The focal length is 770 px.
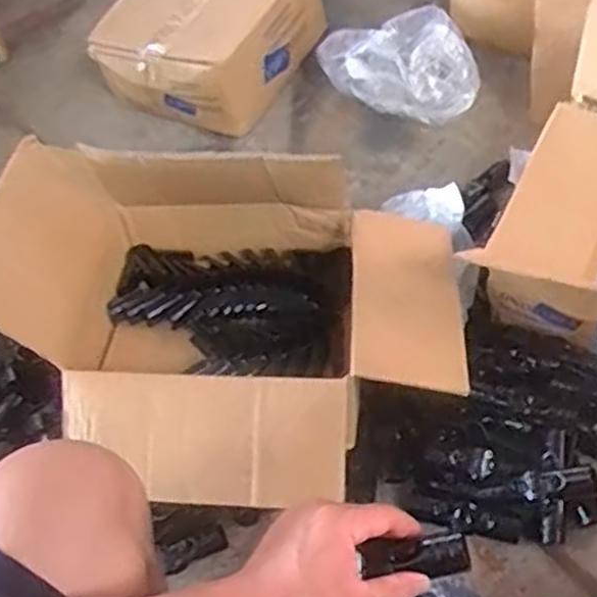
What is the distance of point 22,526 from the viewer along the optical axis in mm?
551

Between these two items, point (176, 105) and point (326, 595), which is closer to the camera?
point (326, 595)

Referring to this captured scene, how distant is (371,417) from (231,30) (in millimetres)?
731

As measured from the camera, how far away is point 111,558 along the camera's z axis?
1.802 ft

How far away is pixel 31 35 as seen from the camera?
1.806m

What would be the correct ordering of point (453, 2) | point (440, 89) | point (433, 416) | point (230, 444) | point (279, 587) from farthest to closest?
point (453, 2) > point (440, 89) > point (433, 416) > point (230, 444) > point (279, 587)

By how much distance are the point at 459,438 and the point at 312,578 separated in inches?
17.39

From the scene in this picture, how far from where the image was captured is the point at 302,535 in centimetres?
52.2

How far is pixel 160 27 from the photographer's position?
1.375 metres

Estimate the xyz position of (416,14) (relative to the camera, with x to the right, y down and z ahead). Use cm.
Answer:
(19.2, -45.1, 126.7)

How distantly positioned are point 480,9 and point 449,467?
80.6 centimetres

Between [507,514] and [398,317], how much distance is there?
25.6 cm

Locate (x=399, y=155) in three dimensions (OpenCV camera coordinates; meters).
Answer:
(0.163, -0.226, 1.249)

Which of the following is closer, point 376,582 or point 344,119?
point 376,582

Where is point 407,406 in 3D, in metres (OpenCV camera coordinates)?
(0.134, 0.133, 0.934)

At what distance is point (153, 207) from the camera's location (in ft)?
3.461

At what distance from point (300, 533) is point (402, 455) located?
1.331 feet

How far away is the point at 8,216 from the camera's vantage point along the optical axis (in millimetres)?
931

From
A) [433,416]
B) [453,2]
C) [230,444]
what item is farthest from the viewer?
[453,2]

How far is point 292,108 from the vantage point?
1370mm

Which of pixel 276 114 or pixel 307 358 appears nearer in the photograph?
pixel 307 358

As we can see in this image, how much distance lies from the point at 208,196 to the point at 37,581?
58.3 cm

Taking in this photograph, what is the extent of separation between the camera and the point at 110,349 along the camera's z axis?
0.985 metres
